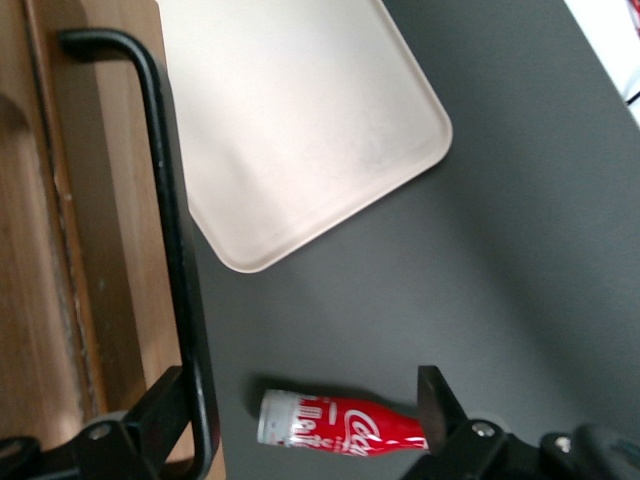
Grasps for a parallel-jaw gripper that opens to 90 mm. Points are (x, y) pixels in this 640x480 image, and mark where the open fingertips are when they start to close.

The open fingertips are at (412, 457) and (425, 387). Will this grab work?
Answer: No

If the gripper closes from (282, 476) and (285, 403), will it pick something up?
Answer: No

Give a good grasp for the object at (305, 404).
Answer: [[332, 454], [340, 382]]

